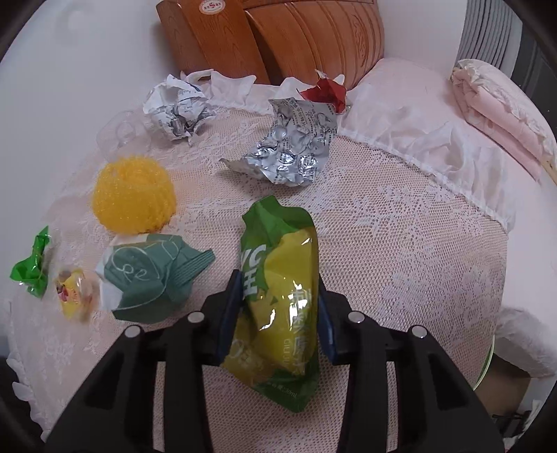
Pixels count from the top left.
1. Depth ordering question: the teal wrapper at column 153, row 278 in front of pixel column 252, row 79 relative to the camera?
yep
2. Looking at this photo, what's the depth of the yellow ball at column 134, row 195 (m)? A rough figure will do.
0.14 metres
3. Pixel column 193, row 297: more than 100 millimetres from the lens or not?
yep
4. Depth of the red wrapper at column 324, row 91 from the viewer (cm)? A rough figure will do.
17 centimetres
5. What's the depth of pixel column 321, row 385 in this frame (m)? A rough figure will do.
0.10 metres
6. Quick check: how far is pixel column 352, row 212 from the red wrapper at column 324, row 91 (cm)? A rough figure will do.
12 centimetres
